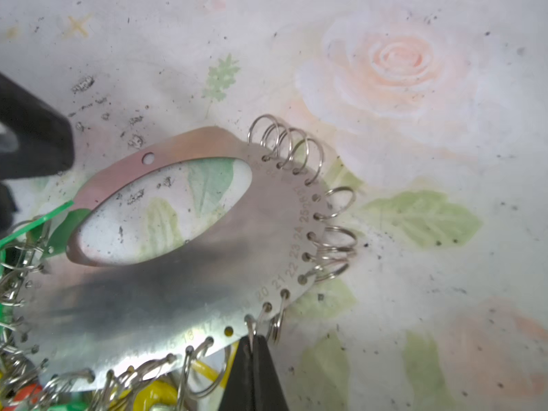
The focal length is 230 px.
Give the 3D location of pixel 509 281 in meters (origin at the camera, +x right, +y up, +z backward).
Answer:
(0.106, -0.032, -0.114)

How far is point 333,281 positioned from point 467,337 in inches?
2.35

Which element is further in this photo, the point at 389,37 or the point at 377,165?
the point at 389,37

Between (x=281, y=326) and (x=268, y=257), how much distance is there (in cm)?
3.2

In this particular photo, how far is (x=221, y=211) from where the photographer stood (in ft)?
0.426

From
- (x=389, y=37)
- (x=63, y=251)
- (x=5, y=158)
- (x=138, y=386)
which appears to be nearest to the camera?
(x=5, y=158)

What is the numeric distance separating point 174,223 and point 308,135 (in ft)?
0.302

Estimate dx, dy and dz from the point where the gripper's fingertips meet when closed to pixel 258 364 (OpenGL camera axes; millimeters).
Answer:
(5, 9, 22)

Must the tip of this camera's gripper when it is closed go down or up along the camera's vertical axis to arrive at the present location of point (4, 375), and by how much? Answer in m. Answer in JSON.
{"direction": "down", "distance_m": 0.023}

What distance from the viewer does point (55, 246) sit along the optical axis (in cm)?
12.4

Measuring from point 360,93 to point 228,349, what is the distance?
15.2 centimetres

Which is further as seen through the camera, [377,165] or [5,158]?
[377,165]

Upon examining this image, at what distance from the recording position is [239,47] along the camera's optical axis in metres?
0.163

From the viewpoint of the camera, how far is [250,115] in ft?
0.483

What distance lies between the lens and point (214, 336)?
0.327 ft

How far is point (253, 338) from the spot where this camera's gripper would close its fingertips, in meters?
0.013

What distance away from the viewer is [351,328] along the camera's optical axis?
111 mm

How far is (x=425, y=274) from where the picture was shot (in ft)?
0.382

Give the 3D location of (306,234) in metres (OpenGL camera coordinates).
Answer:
(0.015, -0.014, -0.117)

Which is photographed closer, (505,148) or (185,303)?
(185,303)

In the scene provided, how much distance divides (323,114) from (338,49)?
0.151 ft

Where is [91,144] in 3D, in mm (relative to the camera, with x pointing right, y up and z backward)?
(-125, 39, -148)

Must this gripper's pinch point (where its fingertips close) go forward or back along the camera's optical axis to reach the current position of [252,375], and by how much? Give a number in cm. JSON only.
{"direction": "back", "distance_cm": 2.6}

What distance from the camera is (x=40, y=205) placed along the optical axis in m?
0.137

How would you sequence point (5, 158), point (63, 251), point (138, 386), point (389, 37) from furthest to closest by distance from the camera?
point (389, 37) > point (63, 251) > point (138, 386) > point (5, 158)

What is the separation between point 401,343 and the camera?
0.108 meters
